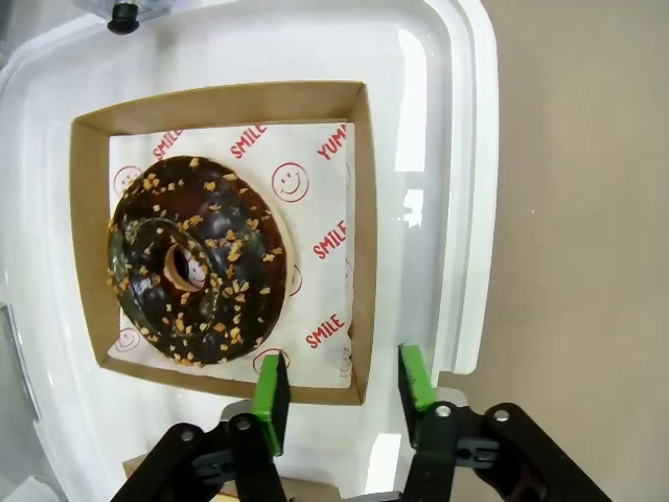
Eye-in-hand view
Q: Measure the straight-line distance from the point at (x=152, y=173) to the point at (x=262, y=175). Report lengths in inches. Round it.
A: 2 in.
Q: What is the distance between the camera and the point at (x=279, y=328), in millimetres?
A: 181 mm.
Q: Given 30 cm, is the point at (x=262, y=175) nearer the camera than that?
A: Yep.
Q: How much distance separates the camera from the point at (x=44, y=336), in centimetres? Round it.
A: 21 cm.
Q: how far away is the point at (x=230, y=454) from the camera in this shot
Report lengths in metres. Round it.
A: 0.09 m.
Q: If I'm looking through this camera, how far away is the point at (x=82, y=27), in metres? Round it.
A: 0.15 m.
